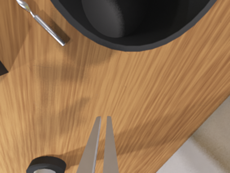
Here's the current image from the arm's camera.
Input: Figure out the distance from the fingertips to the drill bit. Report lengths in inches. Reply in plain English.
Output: Straight-line range from the fingertips to the drill bit: 5.3 inches.
